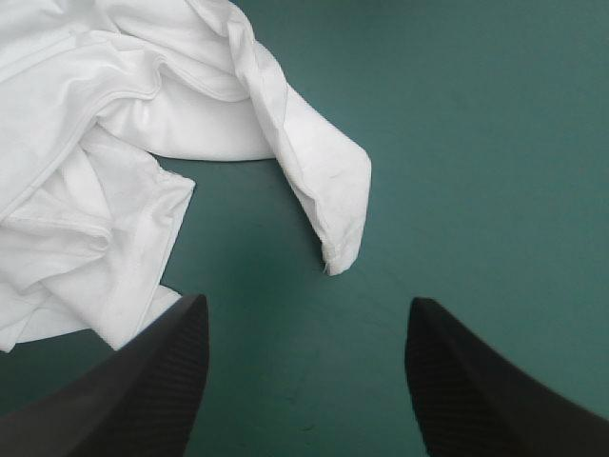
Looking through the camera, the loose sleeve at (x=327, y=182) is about 12.4 inches away.
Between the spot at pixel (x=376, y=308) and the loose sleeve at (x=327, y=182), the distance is 3.8 inches.
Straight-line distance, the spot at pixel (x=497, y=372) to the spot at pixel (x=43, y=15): 13.6 inches.
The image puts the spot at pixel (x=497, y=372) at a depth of 3.3 inches.
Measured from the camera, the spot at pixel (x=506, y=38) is 13.8 inches away.
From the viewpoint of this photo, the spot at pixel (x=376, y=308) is 13.0 inches away.
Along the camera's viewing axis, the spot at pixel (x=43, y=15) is 12.3 inches out.
